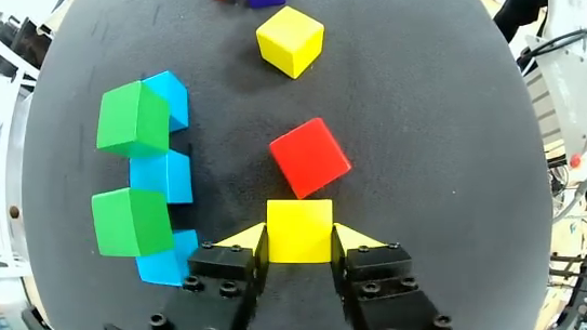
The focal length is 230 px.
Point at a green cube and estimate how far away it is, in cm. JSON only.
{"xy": [131, 216], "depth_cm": 7.2}
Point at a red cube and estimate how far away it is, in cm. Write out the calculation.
Position in the image: (311, 159)
Edge pixels: (293, 130), (325, 184)
Apparent size = sqrt((325 - 293)**2 + (184 - 130)**2) = 63 px
True size ~ 3.0 cm
Depth = focal length * true size / apparent size = 230 * 3.0 / 63 = 11.0 cm
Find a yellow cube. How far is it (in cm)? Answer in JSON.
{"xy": [299, 224], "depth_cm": 10.0}
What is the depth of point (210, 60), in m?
0.156
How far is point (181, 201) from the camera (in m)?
0.114
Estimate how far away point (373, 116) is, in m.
0.143
